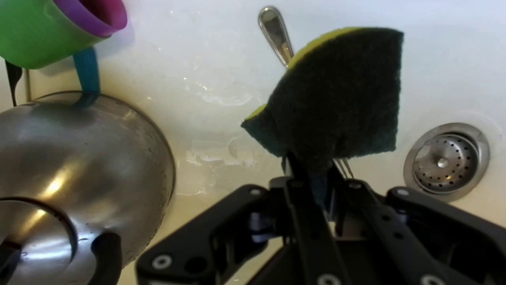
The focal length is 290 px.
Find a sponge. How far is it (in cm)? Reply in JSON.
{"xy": [343, 90], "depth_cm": 12.4}
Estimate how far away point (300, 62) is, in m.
0.118
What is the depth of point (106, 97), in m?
0.320
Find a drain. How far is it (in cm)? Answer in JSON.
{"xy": [446, 162], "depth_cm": 37.9}
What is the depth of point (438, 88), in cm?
33.7
